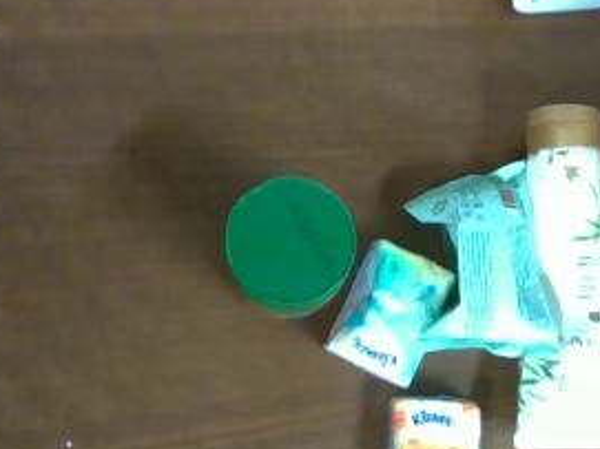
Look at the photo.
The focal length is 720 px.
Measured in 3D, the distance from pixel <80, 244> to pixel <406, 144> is 20.7 cm.
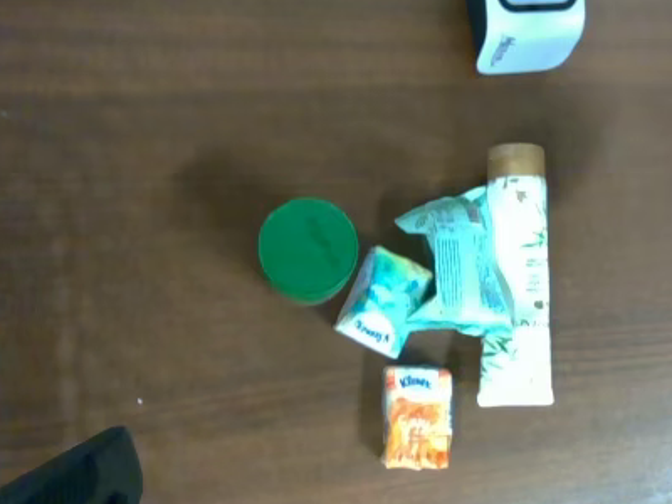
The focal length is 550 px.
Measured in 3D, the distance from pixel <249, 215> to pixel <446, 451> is 24.2 cm.
